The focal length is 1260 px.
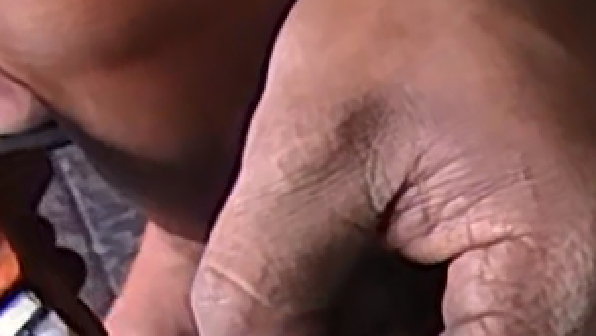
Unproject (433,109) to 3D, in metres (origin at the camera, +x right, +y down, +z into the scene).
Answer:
(0.023, -0.010, 0.210)

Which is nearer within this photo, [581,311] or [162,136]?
[581,311]

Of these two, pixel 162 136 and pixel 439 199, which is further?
pixel 162 136

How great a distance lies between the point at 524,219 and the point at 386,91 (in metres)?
0.03

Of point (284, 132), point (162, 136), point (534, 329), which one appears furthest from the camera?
point (162, 136)

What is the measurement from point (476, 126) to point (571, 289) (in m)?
0.03

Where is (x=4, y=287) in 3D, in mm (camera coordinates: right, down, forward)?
(-58, 24, 251)

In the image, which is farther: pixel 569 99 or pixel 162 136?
pixel 162 136

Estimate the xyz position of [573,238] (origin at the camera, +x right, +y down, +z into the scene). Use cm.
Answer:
(4.3, 1.1, 19.7)

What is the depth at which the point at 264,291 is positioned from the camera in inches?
8.25

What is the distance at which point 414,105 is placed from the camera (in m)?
0.21

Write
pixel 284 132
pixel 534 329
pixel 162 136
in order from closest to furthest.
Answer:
pixel 534 329 → pixel 284 132 → pixel 162 136

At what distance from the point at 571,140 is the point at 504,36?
0.02 m

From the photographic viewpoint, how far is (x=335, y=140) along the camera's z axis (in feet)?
0.70

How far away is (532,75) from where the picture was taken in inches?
8.19

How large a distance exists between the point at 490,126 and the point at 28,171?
14.0 centimetres

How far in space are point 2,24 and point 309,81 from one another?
0.07 m

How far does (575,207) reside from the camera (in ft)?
0.65

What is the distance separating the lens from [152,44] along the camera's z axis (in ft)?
0.84

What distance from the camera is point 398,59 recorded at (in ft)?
0.71

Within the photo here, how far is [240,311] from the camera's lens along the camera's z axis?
210 mm

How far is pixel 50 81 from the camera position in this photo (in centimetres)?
27.9
